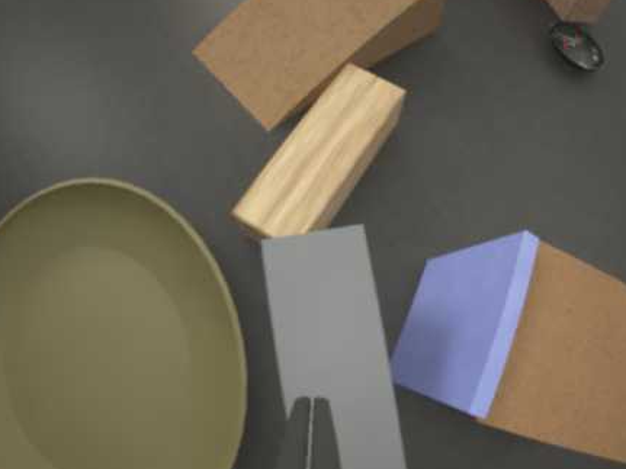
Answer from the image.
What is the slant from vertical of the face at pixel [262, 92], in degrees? 70
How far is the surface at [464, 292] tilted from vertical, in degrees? 14
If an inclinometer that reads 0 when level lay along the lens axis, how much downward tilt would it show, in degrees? 73
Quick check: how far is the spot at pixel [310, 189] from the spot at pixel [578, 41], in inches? 13.0
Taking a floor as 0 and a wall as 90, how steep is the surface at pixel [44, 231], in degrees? 24
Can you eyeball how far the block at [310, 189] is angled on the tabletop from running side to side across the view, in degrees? 57
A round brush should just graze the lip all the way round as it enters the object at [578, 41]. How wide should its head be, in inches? 2.4
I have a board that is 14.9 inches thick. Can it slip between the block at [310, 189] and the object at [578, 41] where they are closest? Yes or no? No.
